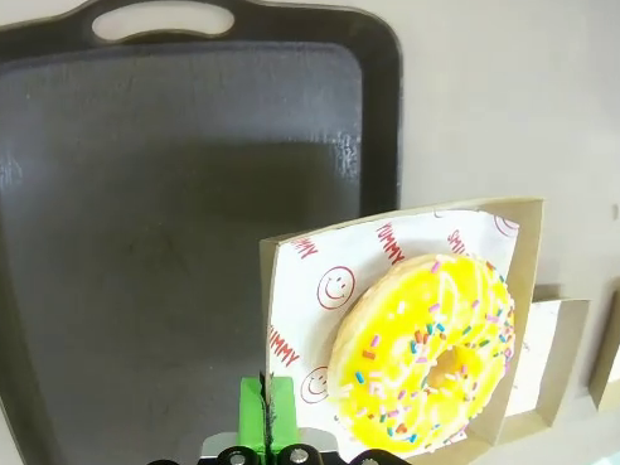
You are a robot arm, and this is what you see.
Estimate how far from the lens the yellow donut located at (431, 348) is. (Unit: millimeters) Return JSON. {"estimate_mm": 166}
distance camera the point at (275, 411)
(Unit: millimeters) Return JSON. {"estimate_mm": 120}
How much greater is the camera distance to the point at (173, 276) than to the cardboard box located at (528, 255), in millimeters? Return JSON. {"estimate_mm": 100}
Work out whether the point at (484, 388) or the point at (100, 319) is the more distant one. Return JSON. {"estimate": "point at (100, 319)"}
Distance between the yellow donut located at (431, 348) and the cardboard box located at (528, 255) please
(Unit: millimeters) Return JSON. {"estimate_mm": 71}
